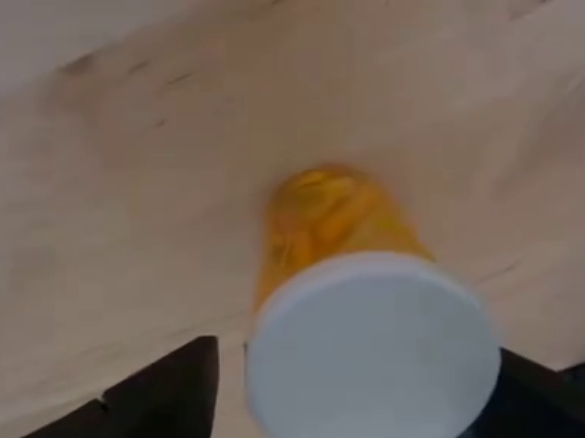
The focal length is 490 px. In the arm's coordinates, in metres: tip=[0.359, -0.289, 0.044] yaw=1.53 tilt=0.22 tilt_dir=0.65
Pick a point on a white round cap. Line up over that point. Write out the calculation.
White round cap: pixel (370, 356)
Spot straight below the gripper: (345, 362)
Error right in the picture ≈ -0.001 m
Error up in the picture ≈ 0.016 m
Picture right, in the arm's axes = (cos(yaw), sin(yaw)) = (cos(1.53), sin(1.53)) = (0.041, 0.999)
Picture up, in the arm's axes = (-sin(yaw), cos(yaw)) = (-0.999, 0.041)
Move = error right * picture right + error up * picture up = -0.001 * (0.041, 0.999) + 0.016 * (-0.999, 0.041) = (-0.016, 0.000) m
Goal = tip + move = (0.359, -0.289) + (-0.016, 0.000) = (0.343, -0.289) m
Distance to move = sqrt((-0.016)^2 + 0.000^2) = 0.016 m
Lined up before the move (within 0.02 m)? 0.016 < 0.02, so yes
